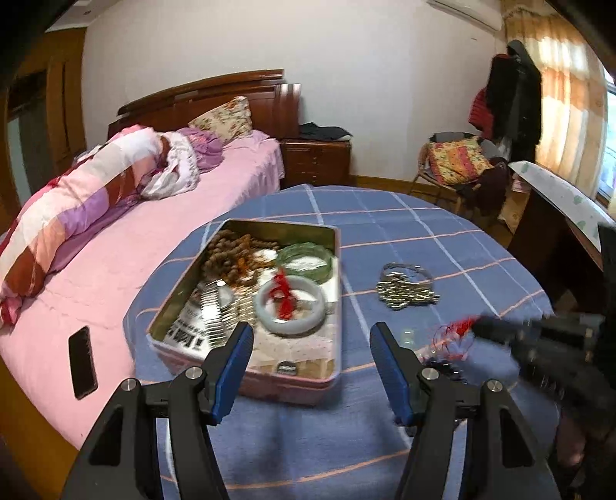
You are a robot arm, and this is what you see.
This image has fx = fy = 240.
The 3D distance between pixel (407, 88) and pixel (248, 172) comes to 66.1 inches.
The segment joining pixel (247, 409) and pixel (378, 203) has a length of 15.9 inches.
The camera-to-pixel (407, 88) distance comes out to 60.1 inches.
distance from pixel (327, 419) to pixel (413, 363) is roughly 4.4 inches
